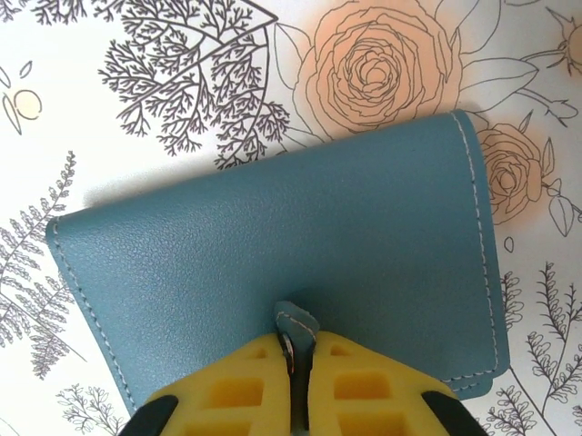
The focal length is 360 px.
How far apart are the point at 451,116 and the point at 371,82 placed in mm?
22

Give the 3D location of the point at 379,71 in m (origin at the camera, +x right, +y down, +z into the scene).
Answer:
(0.022, -0.037, 0.090)

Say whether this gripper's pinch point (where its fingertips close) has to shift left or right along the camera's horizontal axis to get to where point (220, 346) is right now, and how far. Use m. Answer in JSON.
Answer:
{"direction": "left", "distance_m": 0.020}

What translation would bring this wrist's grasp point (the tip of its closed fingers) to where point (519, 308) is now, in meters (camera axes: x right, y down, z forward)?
(0.066, -0.009, 0.011)

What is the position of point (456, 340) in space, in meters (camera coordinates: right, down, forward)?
(0.042, 0.032, 0.092)

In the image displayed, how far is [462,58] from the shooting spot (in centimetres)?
8.9

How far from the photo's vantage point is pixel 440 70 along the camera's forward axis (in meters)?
0.089

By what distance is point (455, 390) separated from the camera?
0.097 m

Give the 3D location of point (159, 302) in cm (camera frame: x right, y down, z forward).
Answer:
(-3.4, 2.1, 8.9)

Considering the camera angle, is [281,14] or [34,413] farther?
[34,413]

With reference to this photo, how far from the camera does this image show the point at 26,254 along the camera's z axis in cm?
10.1

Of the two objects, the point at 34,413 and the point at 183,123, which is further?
the point at 34,413

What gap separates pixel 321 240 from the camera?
0.085 m

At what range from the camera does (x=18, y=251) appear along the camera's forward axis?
0.101 metres

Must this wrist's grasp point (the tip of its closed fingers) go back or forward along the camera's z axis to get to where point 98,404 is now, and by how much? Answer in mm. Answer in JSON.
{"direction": "forward", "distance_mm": 19}

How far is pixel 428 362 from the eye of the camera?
0.306ft

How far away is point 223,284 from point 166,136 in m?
0.042

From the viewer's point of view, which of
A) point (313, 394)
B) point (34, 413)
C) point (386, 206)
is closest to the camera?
point (313, 394)

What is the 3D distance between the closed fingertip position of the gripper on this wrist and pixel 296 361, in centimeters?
1.1

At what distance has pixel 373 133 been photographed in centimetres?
8.5

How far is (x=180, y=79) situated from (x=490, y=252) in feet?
0.293

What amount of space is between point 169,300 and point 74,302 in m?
0.038

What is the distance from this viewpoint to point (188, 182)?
0.087m

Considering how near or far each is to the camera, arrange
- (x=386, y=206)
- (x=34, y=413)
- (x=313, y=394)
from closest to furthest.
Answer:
1. (x=313, y=394)
2. (x=386, y=206)
3. (x=34, y=413)

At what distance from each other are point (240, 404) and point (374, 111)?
0.248 ft
